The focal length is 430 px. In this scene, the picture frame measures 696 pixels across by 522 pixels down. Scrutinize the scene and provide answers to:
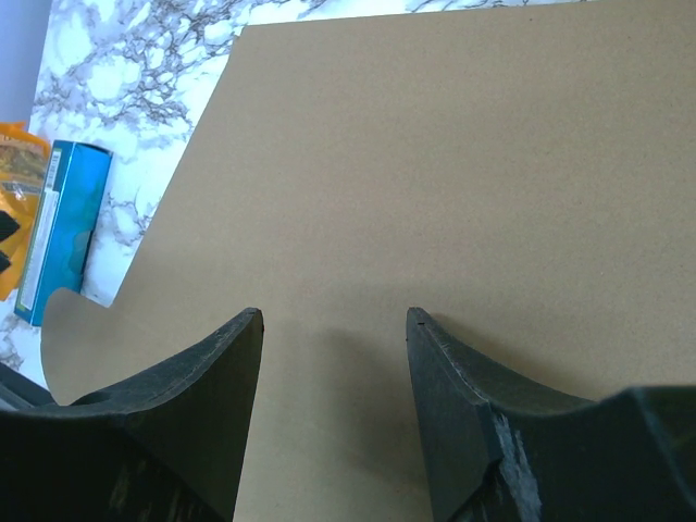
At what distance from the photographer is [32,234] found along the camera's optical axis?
1.424ft

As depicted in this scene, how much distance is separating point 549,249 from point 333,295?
7.9 centimetres

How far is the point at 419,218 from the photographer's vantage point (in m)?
0.16

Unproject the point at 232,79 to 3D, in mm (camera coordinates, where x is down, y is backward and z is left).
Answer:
(-105, -244, 68)

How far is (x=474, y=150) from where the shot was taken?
156 mm

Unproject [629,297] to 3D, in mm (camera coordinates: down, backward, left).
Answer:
(10, -121, -80)

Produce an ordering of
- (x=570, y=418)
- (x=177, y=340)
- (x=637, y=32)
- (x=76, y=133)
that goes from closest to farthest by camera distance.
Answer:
(x=570, y=418)
(x=637, y=32)
(x=177, y=340)
(x=76, y=133)

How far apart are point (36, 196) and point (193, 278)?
0.38 m

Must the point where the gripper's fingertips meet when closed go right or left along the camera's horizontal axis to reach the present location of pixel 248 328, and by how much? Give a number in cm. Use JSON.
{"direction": "left", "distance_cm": 2.5}

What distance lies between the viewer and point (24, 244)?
1.499 feet

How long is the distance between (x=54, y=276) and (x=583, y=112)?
473mm

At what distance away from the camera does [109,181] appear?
444 mm

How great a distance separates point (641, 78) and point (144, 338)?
22.6cm

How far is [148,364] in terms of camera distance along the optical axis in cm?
19.6

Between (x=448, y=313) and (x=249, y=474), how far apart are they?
10.0 centimetres

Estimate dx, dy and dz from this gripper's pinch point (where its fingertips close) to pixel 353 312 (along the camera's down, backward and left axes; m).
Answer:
(-0.001, -0.013, -0.007)

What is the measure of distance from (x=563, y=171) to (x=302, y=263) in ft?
0.34

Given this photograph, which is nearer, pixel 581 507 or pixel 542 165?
pixel 581 507

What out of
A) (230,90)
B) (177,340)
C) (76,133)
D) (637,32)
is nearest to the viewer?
(637,32)

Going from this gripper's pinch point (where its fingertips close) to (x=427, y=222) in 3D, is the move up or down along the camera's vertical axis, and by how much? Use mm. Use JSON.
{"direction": "up", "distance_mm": 35}

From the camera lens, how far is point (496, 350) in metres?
0.13

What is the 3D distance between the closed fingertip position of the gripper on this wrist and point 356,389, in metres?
0.03

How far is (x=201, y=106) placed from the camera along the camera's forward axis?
0.37 metres

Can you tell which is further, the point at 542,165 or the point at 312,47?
the point at 312,47

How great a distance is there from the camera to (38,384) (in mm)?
475

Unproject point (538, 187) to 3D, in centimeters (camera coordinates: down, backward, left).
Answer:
(-2.5, -14.1, -6.2)
